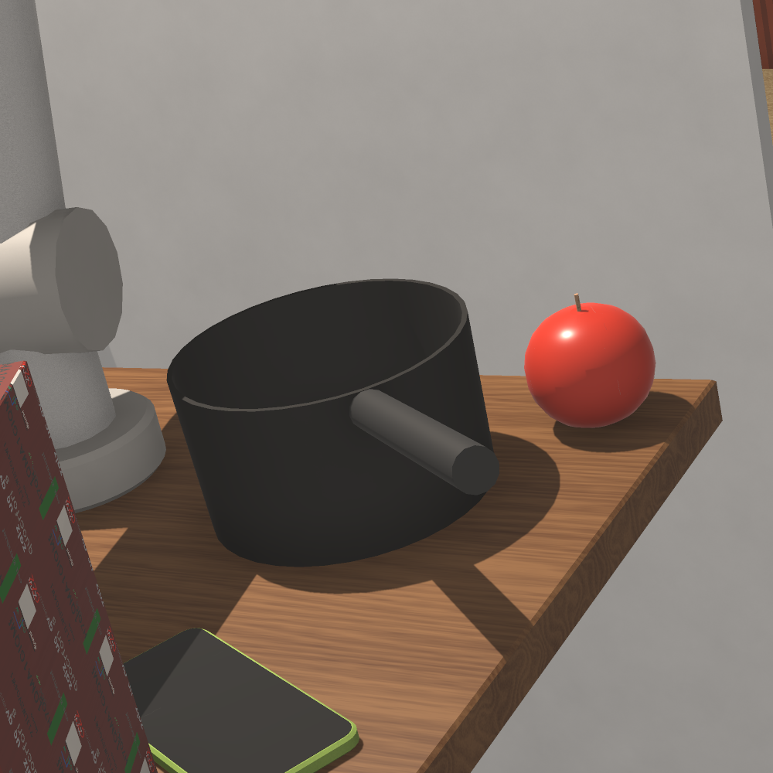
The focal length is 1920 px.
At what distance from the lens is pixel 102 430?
45.75 inches

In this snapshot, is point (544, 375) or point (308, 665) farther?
point (544, 375)

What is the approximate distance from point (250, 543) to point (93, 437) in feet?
0.545

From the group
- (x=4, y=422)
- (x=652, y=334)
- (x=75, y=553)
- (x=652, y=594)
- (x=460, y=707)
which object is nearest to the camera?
(x=4, y=422)

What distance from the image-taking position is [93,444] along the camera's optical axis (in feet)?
3.758

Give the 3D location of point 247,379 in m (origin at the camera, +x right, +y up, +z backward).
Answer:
(-0.082, 0.004, -1.132)

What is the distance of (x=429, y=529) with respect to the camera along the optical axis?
40.32 inches

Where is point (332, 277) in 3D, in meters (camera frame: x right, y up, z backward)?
(-0.039, 0.077, -1.355)

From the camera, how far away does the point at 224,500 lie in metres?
1.034

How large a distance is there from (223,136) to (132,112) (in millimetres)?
77

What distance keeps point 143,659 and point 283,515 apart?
111mm

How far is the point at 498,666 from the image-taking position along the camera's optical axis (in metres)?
0.896

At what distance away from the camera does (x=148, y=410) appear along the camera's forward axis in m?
1.179

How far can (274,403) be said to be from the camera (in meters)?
1.146

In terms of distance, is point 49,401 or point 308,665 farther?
point 49,401

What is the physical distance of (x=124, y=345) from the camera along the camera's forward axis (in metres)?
1.482

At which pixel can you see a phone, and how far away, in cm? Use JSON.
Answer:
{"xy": [229, 712], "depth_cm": 89.3}

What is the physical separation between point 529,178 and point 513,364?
0.141m
